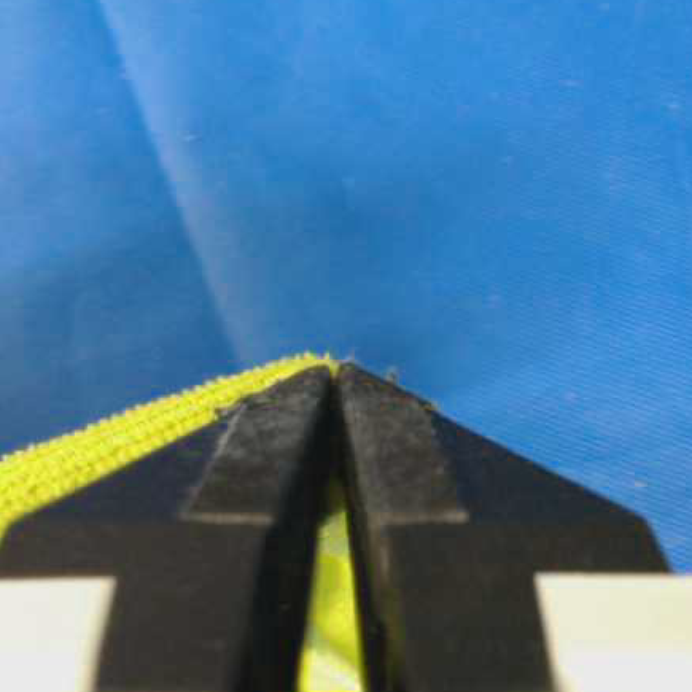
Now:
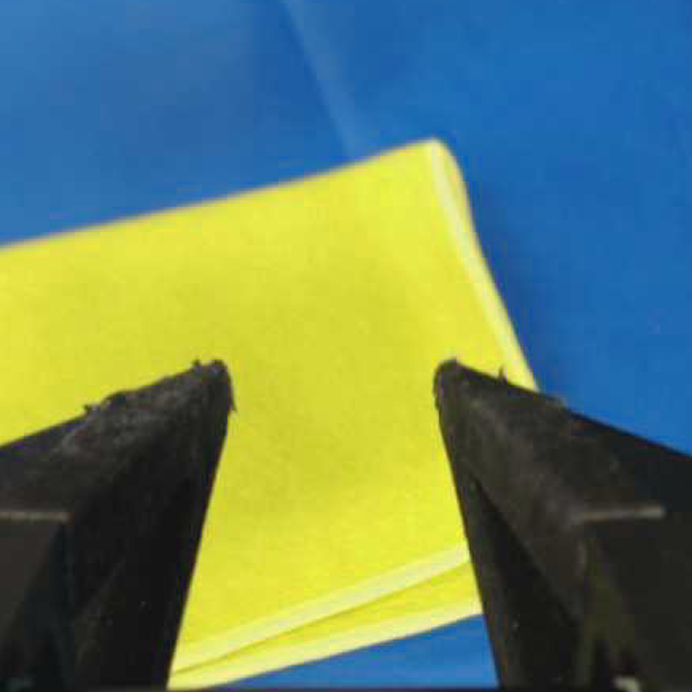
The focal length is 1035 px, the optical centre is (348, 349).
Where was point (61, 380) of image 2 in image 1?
out of view
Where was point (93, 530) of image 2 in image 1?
on the gripper
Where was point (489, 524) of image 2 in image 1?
on the gripper
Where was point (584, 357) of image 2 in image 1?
hidden
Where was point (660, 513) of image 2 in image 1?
on the gripper
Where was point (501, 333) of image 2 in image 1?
hidden
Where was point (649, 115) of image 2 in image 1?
[610, 130]
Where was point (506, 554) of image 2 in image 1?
on the gripper
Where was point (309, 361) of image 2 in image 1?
hidden
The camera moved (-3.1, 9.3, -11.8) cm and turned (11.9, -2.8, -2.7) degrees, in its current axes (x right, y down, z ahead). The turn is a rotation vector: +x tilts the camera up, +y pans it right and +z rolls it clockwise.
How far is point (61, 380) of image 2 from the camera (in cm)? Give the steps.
Same point in image 1: out of view, so can't triangulate
Estimated depth ≈ 33.1 cm
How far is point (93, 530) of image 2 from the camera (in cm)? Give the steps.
Same point in image 1: it moves with the camera, so can't triangulate
Estimated depth ≈ 9.7 cm
